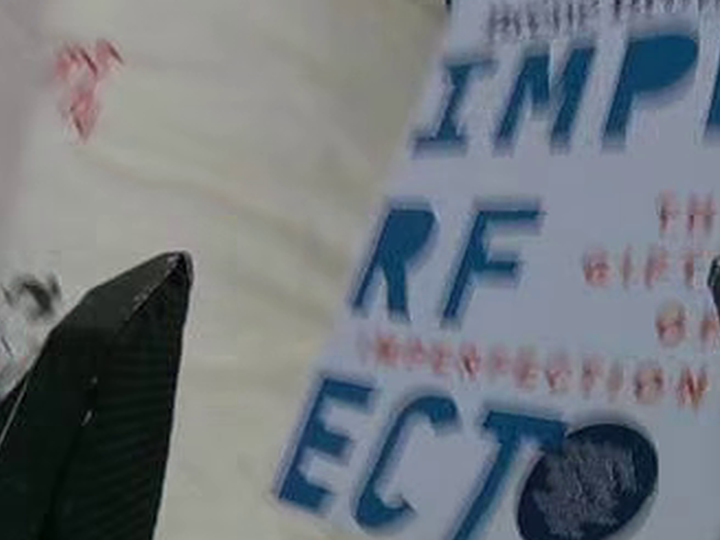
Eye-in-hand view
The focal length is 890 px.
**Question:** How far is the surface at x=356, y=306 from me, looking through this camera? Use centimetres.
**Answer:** 25.8

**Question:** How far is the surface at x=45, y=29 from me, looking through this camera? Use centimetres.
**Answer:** 39.3

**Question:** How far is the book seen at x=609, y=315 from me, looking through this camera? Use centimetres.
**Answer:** 20.1

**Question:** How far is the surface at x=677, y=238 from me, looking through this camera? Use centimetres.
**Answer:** 20.1

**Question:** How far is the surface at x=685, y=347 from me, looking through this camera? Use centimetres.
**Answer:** 18.5

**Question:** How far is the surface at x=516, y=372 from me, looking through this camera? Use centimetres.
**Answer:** 20.9

